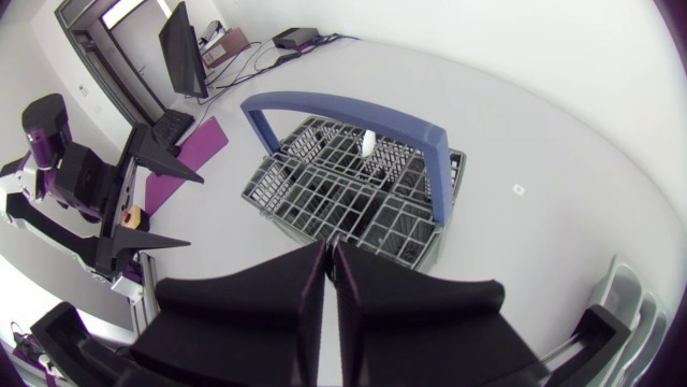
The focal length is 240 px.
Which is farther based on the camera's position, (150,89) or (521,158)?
(150,89)

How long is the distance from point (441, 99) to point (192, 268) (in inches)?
23.64

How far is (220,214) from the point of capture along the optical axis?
1.491 feet

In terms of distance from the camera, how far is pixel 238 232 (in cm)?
40.9

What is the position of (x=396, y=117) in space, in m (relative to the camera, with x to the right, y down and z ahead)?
(0.038, -0.038, 0.141)

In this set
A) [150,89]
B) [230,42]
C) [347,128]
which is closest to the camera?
[347,128]

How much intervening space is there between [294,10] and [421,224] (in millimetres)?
1153

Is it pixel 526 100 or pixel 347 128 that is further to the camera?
pixel 526 100

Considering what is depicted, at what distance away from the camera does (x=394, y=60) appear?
1.970 ft

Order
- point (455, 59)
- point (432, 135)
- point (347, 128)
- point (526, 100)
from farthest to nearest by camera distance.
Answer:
point (455, 59) > point (526, 100) > point (347, 128) > point (432, 135)

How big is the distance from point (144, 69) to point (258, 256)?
4.419 meters

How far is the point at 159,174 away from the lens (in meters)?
0.656

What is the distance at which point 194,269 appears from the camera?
390 millimetres

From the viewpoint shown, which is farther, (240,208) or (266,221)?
(240,208)

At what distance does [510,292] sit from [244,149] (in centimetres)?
59.0

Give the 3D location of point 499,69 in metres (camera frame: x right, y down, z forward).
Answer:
(0.389, -0.262, 0.431)

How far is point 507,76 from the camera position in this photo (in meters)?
0.425

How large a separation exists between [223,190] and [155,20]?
4.062 m

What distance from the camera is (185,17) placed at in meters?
0.575

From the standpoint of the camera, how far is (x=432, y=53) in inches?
22.64

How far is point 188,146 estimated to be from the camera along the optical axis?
0.692 m

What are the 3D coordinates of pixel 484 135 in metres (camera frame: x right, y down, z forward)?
(0.263, -0.079, 0.362)

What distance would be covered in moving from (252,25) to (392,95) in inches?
60.21
